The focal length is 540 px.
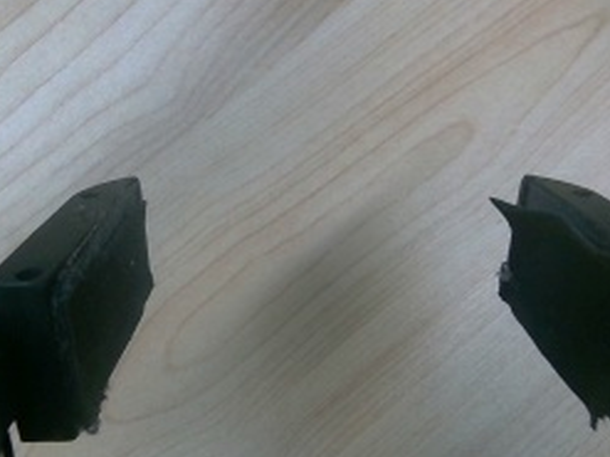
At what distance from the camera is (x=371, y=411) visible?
14.3cm

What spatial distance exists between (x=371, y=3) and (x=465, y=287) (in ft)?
0.270

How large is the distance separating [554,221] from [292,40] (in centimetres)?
9.0

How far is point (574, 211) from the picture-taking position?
0.287ft

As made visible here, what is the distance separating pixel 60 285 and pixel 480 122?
11.7 cm

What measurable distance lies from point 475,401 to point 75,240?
0.365 ft

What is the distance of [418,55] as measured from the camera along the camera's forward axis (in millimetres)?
148

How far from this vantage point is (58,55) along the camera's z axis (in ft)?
0.480

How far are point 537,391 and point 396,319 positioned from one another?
42mm

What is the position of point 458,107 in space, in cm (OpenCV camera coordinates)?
(4.2, -3.3, 14.8)

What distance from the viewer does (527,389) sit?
0.144m

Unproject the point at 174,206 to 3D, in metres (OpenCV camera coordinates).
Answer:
(-0.036, -0.006, 0.145)

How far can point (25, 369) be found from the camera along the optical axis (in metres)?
0.073

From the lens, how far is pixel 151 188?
145 millimetres

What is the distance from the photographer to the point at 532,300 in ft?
0.321

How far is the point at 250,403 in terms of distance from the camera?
143mm

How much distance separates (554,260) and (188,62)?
0.348 feet

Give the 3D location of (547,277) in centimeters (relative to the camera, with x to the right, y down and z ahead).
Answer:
(4.1, 0.8, 9.3)
